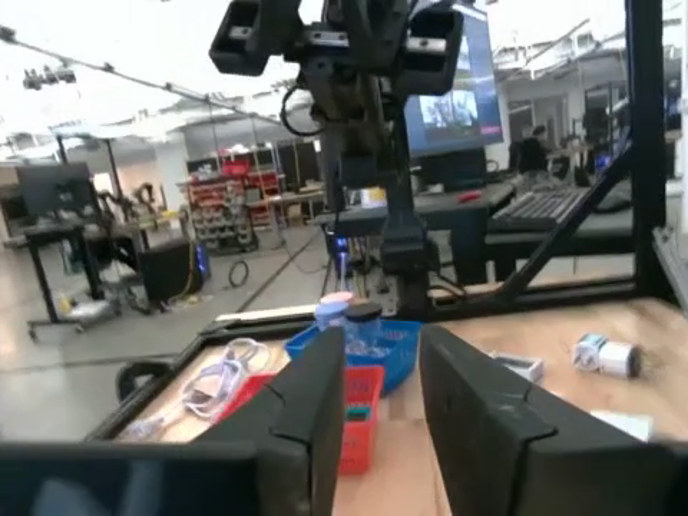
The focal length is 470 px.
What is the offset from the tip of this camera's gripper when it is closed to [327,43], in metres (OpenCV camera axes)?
(-0.022, -0.181, 0.239)

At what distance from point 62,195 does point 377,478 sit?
3.891 meters

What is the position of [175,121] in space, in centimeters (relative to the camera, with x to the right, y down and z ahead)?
(-180.4, -146.6, 496.0)

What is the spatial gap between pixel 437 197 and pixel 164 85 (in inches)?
180.69

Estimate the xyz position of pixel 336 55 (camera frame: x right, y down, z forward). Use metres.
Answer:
(-0.006, -0.153, 0.350)

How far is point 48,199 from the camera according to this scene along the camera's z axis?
3479mm

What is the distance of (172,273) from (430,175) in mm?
3489

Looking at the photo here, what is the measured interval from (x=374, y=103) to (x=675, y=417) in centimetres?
38.8

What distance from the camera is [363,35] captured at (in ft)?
1.017

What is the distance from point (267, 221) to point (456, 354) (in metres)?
5.310

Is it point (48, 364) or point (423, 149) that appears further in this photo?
point (48, 364)

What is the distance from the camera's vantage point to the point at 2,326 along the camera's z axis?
170.52 inches

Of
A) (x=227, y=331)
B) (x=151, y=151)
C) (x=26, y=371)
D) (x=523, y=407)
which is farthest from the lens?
(x=151, y=151)

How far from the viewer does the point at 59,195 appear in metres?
3.527

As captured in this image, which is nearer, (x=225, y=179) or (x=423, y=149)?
(x=423, y=149)

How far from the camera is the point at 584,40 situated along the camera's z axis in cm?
453.2

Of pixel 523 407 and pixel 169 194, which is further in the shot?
pixel 169 194

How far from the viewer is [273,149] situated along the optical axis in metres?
5.181

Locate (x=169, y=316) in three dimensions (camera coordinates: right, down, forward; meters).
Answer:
(-1.492, 0.497, 3.959)

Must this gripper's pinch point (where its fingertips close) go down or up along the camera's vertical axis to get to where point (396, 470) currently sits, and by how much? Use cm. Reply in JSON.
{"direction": "down", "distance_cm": 16.7}

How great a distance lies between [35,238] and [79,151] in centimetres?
174.3

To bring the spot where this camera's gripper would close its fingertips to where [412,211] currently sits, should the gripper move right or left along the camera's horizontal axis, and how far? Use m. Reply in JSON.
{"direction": "right", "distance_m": 0.094}

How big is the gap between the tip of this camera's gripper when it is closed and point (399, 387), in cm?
46.4

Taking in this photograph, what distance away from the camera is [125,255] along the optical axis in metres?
4.476

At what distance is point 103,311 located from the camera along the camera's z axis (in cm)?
405.6

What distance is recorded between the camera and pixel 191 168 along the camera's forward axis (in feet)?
16.649

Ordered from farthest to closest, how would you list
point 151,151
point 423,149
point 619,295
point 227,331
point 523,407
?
point 151,151 → point 423,149 → point 227,331 → point 619,295 → point 523,407
